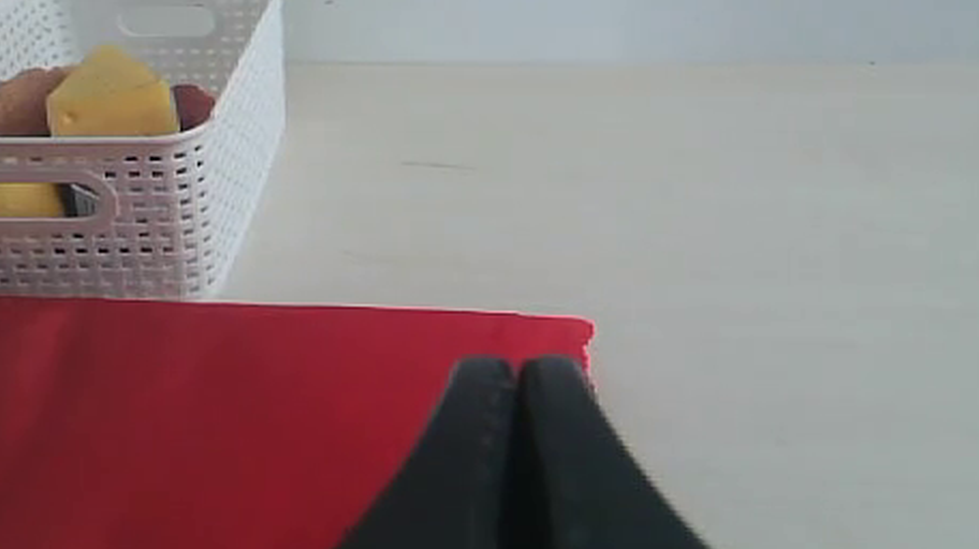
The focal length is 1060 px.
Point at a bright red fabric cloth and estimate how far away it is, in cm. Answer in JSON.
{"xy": [80, 487], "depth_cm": 36.5}
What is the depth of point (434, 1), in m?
0.690
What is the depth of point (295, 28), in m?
0.700
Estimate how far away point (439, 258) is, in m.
0.503
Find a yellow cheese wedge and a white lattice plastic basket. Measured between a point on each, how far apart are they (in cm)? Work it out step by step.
Yellow cheese wedge: at (110, 95), depth ≈ 46.7 cm
White lattice plastic basket: at (162, 234), depth ≈ 44.5 cm
Gap across the image ≈ 6.6 cm
Depth gap = 46.7 - 44.5 = 2.2 cm
Distance = sqrt(gap across the image^2 + depth gap^2) = sqrt(6.6^2 + 2.2^2) = 7.0 cm
